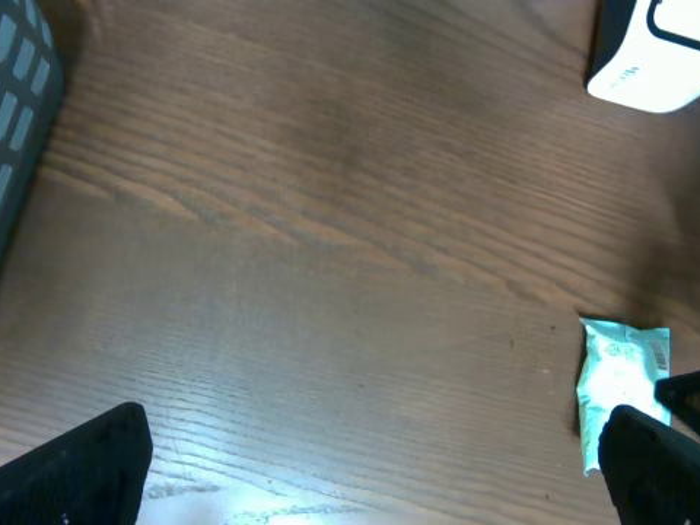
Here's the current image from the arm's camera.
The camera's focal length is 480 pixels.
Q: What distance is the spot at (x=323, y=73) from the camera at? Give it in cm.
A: 37 cm.
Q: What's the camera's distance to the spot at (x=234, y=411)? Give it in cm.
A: 35 cm.
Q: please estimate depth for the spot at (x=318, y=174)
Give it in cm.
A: 36 cm.
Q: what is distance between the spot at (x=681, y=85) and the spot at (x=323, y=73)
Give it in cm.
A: 28 cm.
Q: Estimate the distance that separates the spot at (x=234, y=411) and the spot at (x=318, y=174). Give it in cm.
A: 19 cm.
